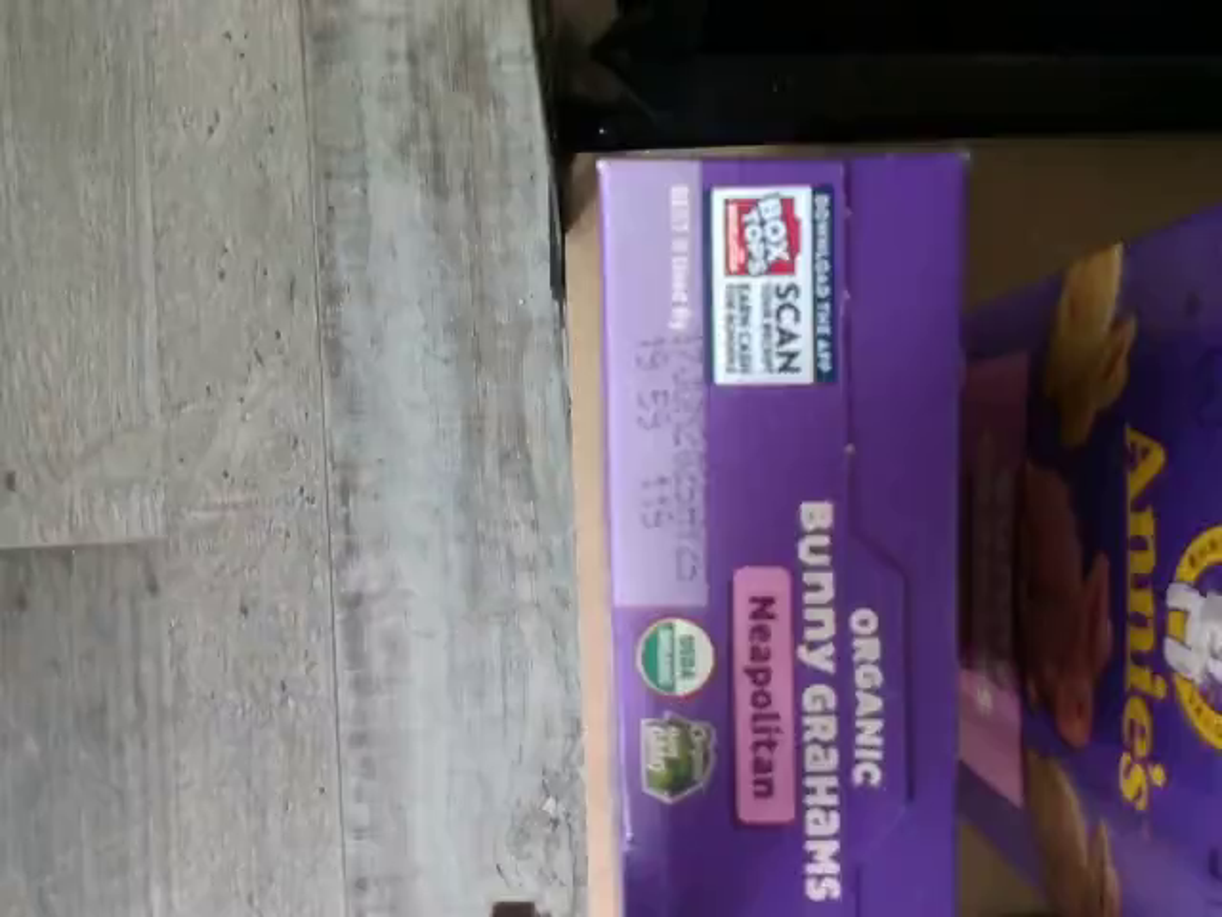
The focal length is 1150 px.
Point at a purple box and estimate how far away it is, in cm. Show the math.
Position in the image: (783, 367)
Opposite edges: (610, 535), (955, 535)
Apparent span = 955 - 610 = 345 px
True span ≈ 4.4 cm
Distance from the camera = focal length × true span / apparent span = 1150 × 4.4 / 345 = 14.7 cm
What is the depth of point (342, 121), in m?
0.417
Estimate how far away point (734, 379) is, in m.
0.145
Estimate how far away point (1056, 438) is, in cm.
24.1
